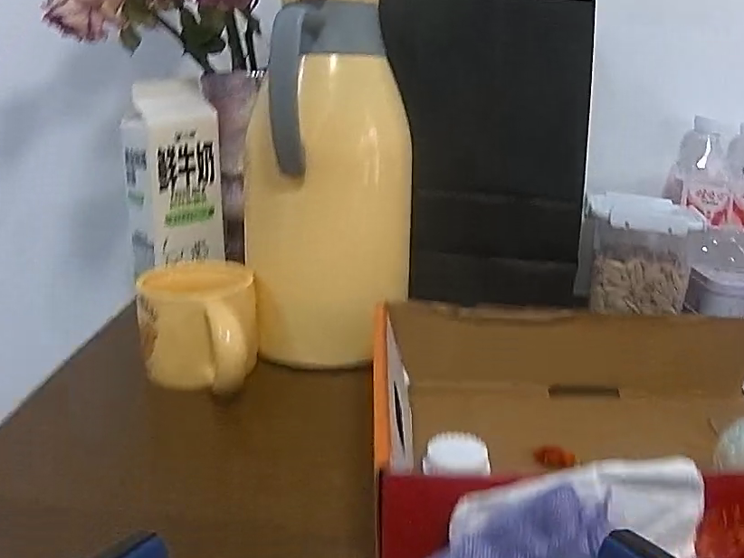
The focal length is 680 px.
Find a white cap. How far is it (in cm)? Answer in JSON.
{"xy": [456, 451], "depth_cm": 40.0}
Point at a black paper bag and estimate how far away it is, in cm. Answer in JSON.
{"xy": [492, 146], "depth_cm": 61.1}
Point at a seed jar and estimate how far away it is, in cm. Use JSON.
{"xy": [642, 260], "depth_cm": 62.2}
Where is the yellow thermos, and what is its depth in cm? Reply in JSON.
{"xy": [329, 237], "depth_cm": 50.8}
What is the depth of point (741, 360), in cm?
50.6
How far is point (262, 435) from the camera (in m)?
0.447
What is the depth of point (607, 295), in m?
0.642
